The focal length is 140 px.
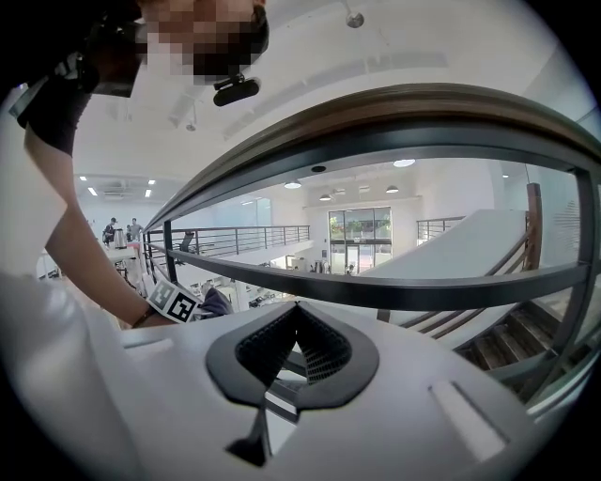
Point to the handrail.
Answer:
(394, 108)

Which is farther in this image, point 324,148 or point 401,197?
point 401,197

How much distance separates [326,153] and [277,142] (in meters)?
0.06

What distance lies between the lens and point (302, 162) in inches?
6.24

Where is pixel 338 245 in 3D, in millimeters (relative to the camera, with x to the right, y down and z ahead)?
(2117, 526, 7298)

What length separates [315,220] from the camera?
7439 mm

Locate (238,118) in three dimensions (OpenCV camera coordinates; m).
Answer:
(-1.399, -2.723, 2.628)

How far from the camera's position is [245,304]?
3916 millimetres

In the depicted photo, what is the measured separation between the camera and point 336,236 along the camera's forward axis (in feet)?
23.96

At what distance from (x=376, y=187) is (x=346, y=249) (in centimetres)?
335.2

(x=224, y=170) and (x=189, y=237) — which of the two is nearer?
(x=224, y=170)

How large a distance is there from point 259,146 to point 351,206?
23.875 ft

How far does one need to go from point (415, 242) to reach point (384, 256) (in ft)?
5.23

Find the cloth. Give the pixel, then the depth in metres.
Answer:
(215, 301), 0.309 metres

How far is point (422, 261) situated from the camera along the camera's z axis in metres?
1.12

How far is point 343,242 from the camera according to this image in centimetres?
718.2

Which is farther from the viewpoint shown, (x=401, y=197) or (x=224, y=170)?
(x=401, y=197)

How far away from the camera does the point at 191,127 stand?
5.705 feet

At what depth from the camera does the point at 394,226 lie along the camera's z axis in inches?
230.57
